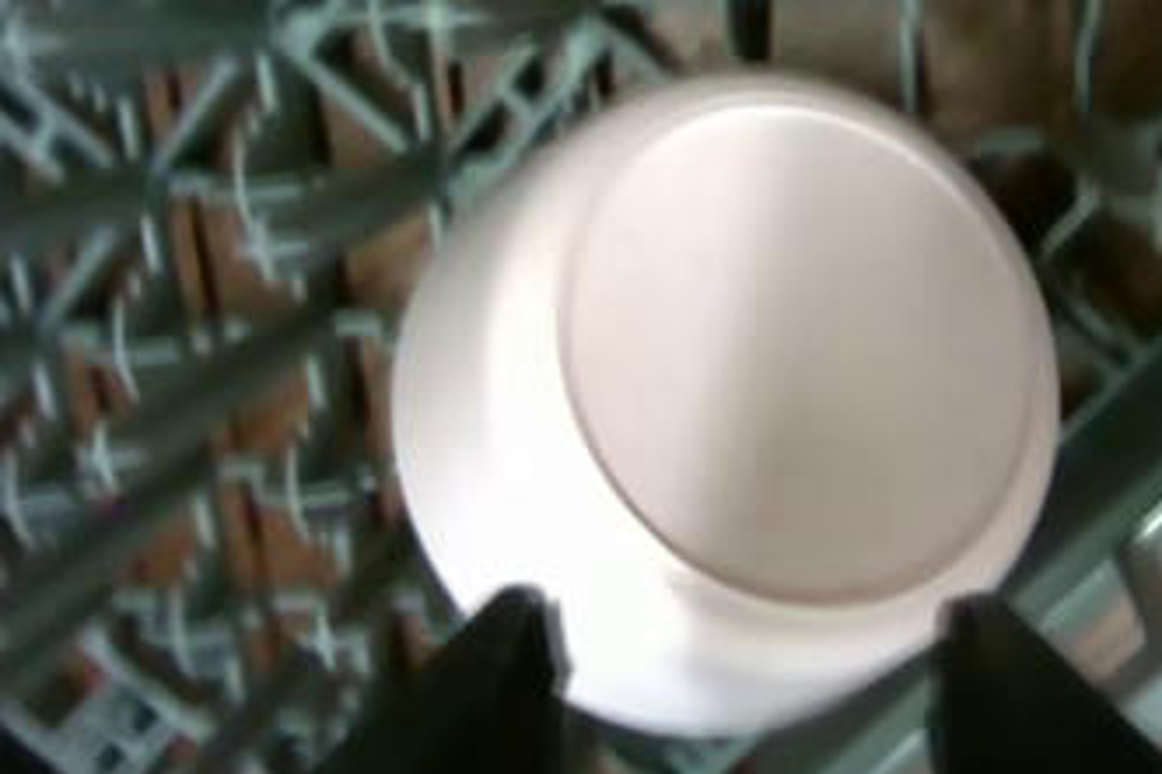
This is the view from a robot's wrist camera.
Query: gripper aperture needed for the white bowl @ column 729, row 372, in inches? Just the number.
Result: 4.5
Query: How far from the camera would you say the white bowl @ column 729, row 372 is, in inches? Just the number.
Result: 7.3
